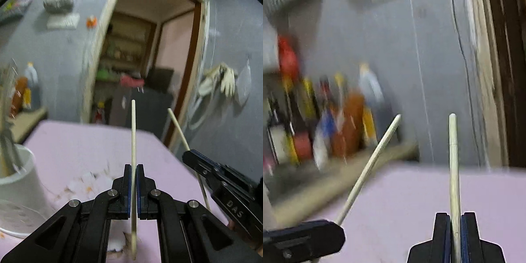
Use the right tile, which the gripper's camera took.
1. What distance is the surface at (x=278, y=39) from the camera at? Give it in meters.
0.921 metres
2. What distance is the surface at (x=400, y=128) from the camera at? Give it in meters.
0.834 metres
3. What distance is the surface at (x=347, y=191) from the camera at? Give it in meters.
0.559 metres
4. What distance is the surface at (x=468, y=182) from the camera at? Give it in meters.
0.441 metres
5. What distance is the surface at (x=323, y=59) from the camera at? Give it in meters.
0.953 metres
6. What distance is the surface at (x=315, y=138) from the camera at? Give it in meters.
0.811 metres
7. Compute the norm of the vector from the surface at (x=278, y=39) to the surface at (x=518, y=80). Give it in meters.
1.181 metres
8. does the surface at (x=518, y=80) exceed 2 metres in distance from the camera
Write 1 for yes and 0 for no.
0
